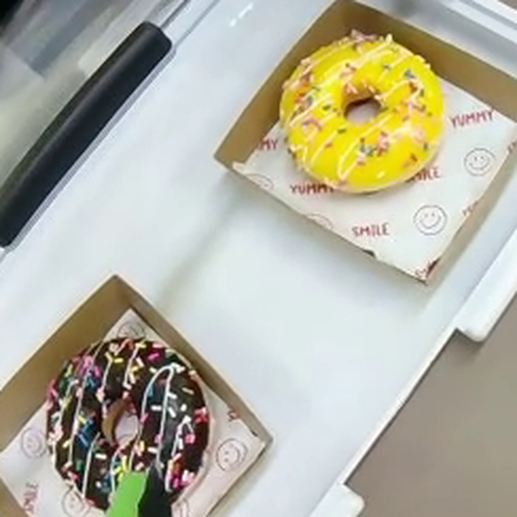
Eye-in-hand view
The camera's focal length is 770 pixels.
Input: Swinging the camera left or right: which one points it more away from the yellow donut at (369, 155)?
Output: left
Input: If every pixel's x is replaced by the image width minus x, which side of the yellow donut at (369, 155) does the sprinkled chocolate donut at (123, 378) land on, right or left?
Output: right
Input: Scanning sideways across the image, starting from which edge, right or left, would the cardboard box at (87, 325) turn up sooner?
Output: left
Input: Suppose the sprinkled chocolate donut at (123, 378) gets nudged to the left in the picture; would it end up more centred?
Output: no
